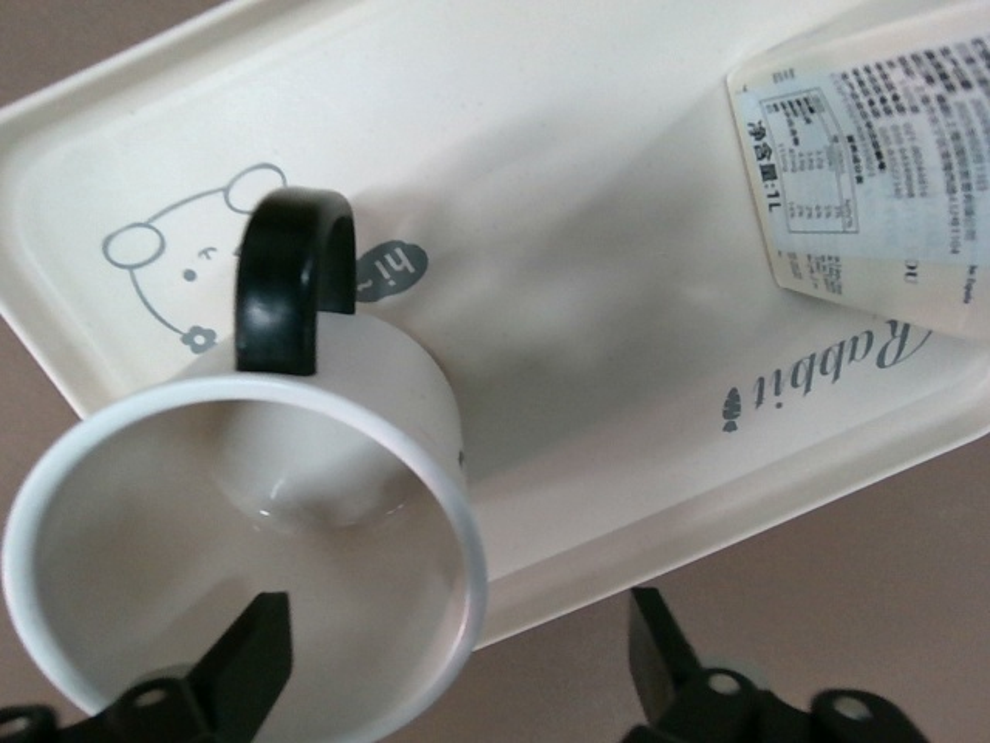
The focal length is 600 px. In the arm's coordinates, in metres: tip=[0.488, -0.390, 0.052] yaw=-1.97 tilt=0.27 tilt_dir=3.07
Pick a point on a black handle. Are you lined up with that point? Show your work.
Black handle: pixel (297, 270)
Going straight down, the gripper lands at: (462, 604)
Offset right in the image ≈ -0.029 m
Offset up in the image ≈ 0.095 m
Image right, in the arm's axes = (cos(yaw), sin(yaw)) = (cos(-1.97), sin(-1.97)) = (-0.389, -0.921)
Image up, in the arm's axes = (-sin(yaw), cos(yaw)) = (0.921, -0.389)
Move = offset right · image right + offset up · image up = -0.029 · (-0.389, -0.921) + 0.095 · (0.921, -0.389) = (0.099, -0.010) m
Target = tip + move = (0.488, -0.390) + (0.099, -0.010) = (0.587, -0.400) m
Length of the move = √(0.099² + (-0.010)²) = 0.100 m
Lined up (within 0.02 m)? 0.100 ≥ 0.02, so no
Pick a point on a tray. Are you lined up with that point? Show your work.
Tray: pixel (534, 158)
Going straight down, the gripper lands at: (462, 604)
Offset right in the image ≈ 0.028 m
Offset up in the image ≈ 0.115 m
Image right, in the arm's axes = (cos(yaw), sin(yaw)) = (cos(-1.97), sin(-1.97)) = (-0.389, -0.921)
Image up, in the arm's axes = (-sin(yaw), cos(yaw)) = (0.921, -0.389)
Move = offset right · image right + offset up · image up = 0.028 · (-0.389, -0.921) + 0.115 · (0.921, -0.389) = (0.095, -0.071) m
Target = tip + move = (0.488, -0.390) + (0.095, -0.071) = (0.583, -0.461) m
Length of the move = √(0.095² + (-0.071)²) = 0.119 m
Lined up (within 0.02 m)? 0.119 ≥ 0.02, so no
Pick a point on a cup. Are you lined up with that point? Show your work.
Cup: pixel (294, 468)
Going straight down, the gripper lands at: (462, 604)
Offset right in the image ≈ -0.053 m
Offset up in the image ≈ 0.020 m
Image right, in the arm's axes = (cos(yaw), sin(yaw)) = (cos(-1.97), sin(-1.97)) = (-0.389, -0.921)
Image up, in the arm's axes = (-sin(yaw), cos(yaw)) = (0.921, -0.389)
Move = offset right · image right + offset up · image up = -0.053 · (-0.389, -0.921) + 0.020 · (0.921, -0.389) = (0.039, 0.041) m
Target = tip + move = (0.488, -0.390) + (0.039, 0.041) = (0.527, -0.349) m
Length of the move = √(0.039² + 0.041²) = 0.057 m
Lined up (within 0.02 m)? 0.057 ≥ 0.02, so no
